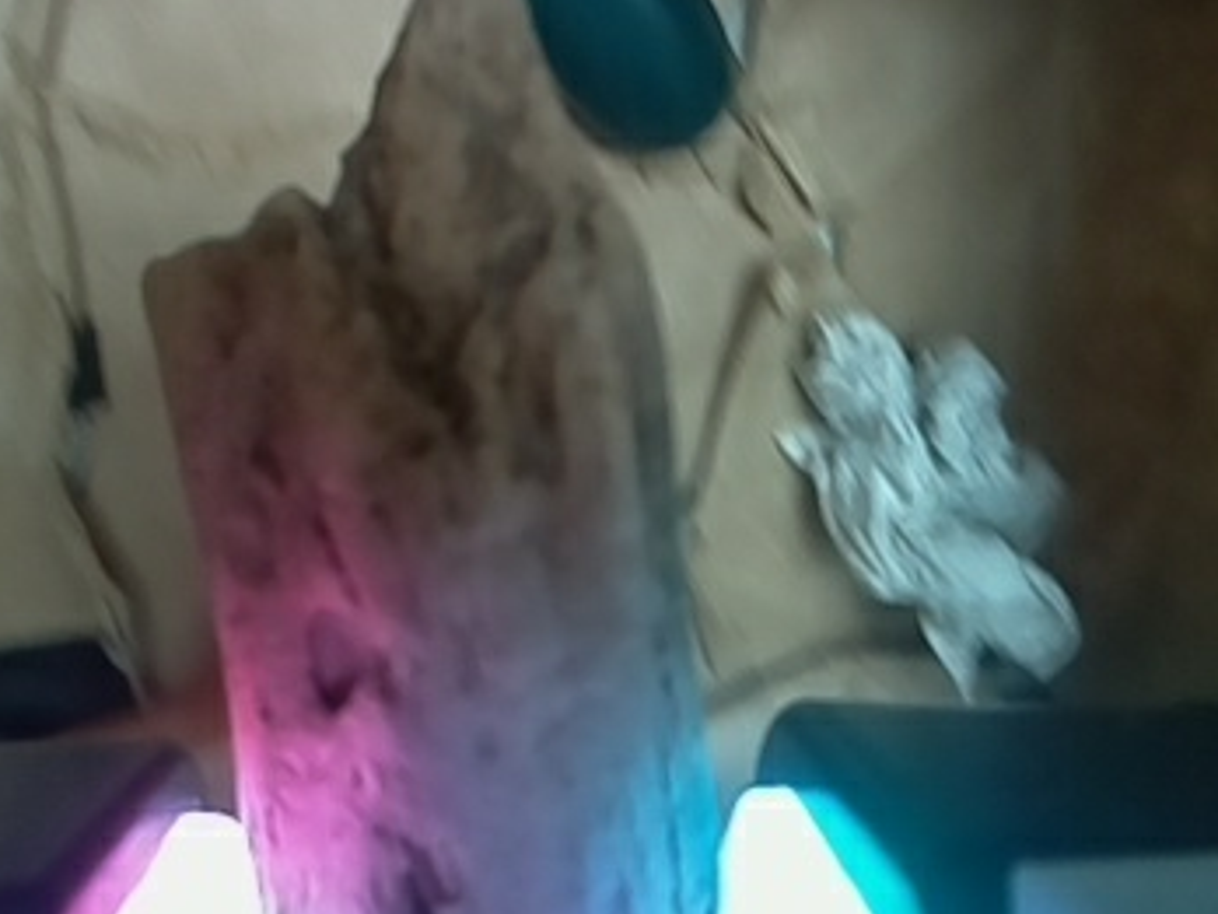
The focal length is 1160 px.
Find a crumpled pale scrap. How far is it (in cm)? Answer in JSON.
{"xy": [936, 457], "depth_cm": 16.9}
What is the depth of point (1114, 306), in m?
0.185
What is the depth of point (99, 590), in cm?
18.2
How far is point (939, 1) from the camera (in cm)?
17.6
